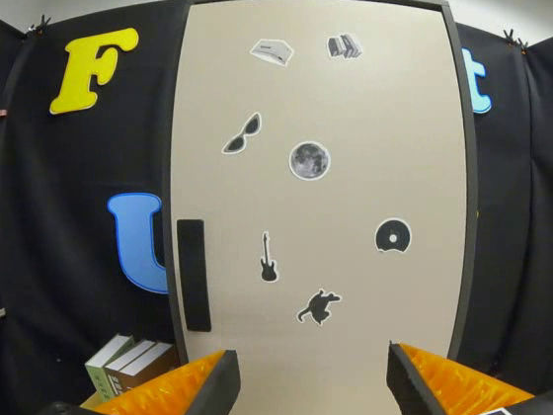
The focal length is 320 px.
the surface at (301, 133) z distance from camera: 30.6 cm
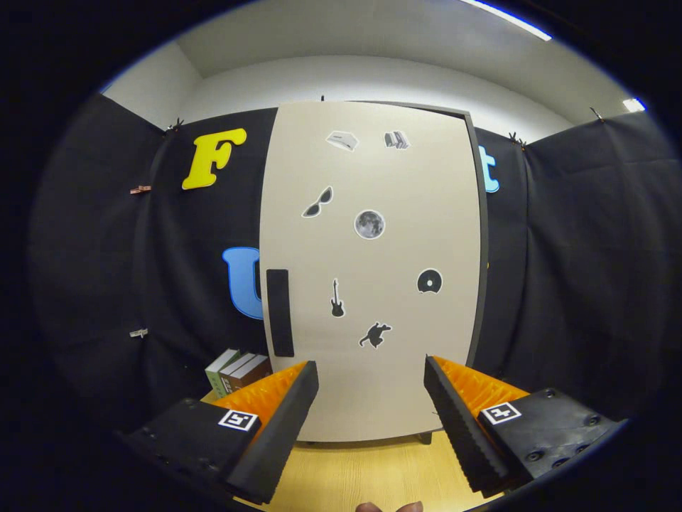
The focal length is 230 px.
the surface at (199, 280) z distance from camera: 72.5 cm
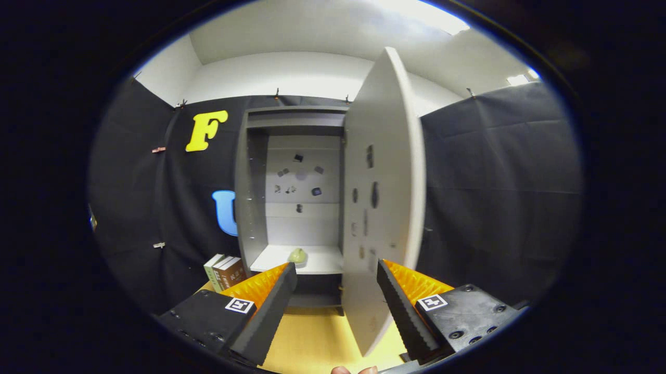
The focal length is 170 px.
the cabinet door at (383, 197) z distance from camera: 26.2 cm
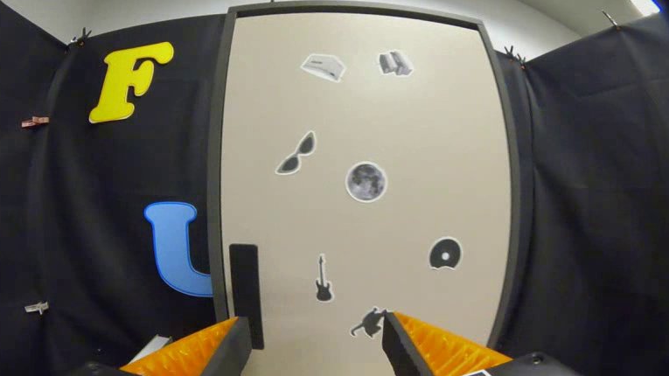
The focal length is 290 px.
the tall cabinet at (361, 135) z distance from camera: 31.1 cm
